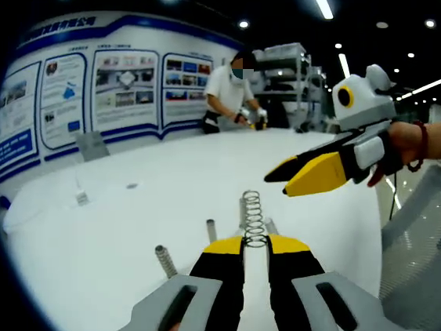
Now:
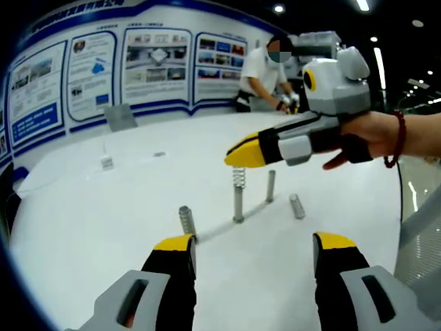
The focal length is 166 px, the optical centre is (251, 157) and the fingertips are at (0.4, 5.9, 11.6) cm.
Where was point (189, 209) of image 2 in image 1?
[164, 248]
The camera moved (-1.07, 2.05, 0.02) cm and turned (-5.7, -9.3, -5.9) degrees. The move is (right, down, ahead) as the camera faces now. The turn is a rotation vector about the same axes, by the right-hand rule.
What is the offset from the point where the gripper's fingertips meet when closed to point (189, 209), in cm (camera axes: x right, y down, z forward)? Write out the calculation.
Same point in image 1: (164, 248)
Lens distortion: too large to triangulate
Estimated depth: about 17.4 cm
Right of the camera: about -7.1 cm
Down from the camera: about 5.9 cm
From the fingertips = (right, down, depth) - fingertips = (-7.1, 5.9, 17.4) - (0.4, 5.9, 11.6) = (-7.5, 0.0, 5.8) cm
Between the fingers? no
